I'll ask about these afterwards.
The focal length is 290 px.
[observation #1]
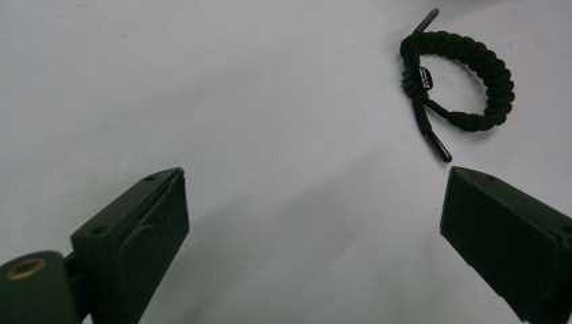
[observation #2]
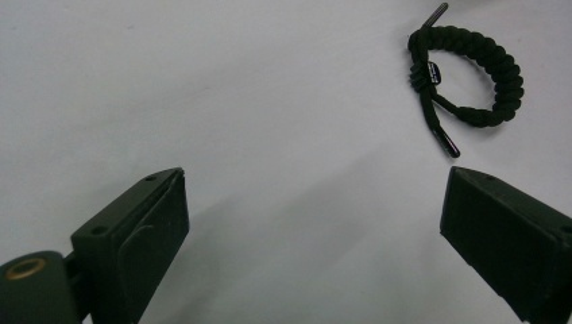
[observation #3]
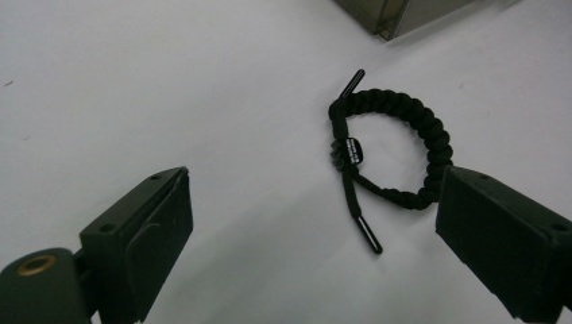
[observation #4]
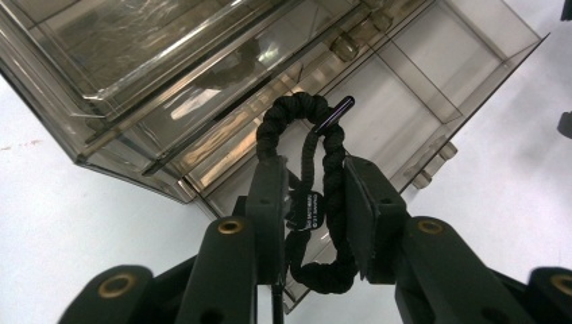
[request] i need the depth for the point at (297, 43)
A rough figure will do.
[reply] roughly 107 millimetres
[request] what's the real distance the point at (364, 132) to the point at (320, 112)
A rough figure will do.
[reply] roughly 93 millimetres
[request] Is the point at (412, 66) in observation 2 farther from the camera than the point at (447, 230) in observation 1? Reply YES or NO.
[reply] YES
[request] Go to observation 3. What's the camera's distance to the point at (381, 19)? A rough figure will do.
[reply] roughly 179 millimetres
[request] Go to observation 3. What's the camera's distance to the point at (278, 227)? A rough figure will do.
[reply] roughly 131 millimetres
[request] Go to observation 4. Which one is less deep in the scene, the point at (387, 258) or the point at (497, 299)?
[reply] the point at (497, 299)
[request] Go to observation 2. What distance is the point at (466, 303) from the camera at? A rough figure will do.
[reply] roughly 116 millimetres
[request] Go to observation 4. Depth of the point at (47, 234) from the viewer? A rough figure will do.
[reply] roughly 151 millimetres
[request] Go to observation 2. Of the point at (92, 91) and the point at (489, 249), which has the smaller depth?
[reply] the point at (489, 249)
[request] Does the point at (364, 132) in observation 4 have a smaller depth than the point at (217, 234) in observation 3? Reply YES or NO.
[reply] NO
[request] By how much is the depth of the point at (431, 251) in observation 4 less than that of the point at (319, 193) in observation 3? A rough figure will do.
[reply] 78 millimetres
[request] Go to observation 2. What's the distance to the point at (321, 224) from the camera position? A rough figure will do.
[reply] roughly 121 millimetres
